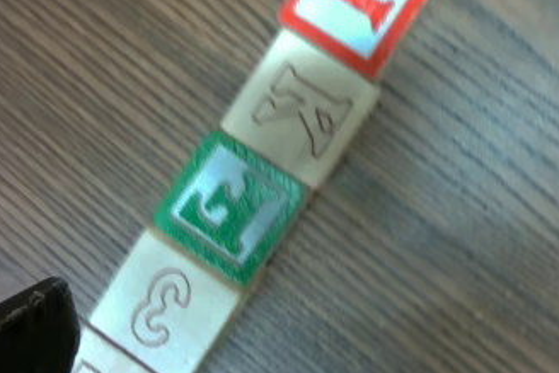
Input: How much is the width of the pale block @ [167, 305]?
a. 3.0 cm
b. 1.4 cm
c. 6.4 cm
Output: a
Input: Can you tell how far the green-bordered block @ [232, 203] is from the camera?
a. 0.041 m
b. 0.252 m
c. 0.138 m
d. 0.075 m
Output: c
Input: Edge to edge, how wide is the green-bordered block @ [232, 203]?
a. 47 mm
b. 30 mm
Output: b
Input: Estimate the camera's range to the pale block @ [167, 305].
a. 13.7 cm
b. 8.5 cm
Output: a
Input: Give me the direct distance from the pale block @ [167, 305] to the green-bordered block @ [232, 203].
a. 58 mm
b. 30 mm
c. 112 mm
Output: b
